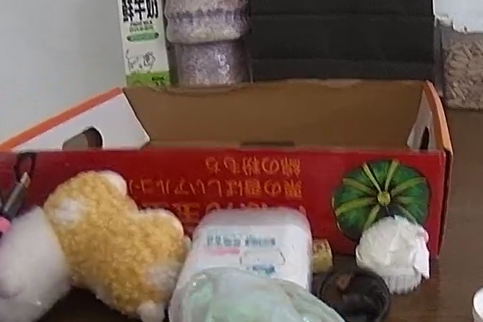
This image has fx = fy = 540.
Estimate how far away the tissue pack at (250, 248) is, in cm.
27.7
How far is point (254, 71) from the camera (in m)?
0.751
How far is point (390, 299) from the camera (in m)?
0.276
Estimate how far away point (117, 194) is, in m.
0.304
